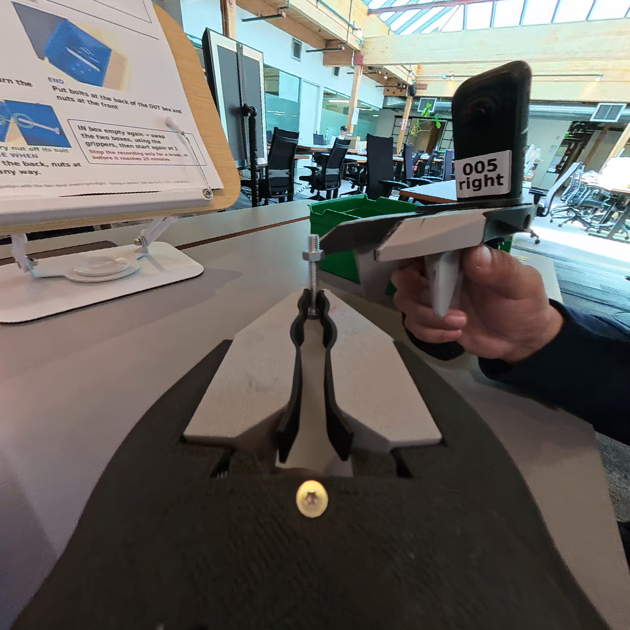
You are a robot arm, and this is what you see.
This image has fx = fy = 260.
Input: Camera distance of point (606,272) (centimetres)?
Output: ~304.4 cm
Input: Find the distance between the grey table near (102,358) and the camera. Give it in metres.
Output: ~0.244 m
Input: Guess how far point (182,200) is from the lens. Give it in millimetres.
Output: ~301 mm
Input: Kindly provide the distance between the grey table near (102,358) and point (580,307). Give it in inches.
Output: ~123.9 in
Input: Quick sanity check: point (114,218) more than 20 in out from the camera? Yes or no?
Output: no
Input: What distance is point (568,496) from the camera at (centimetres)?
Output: ~18.3 cm
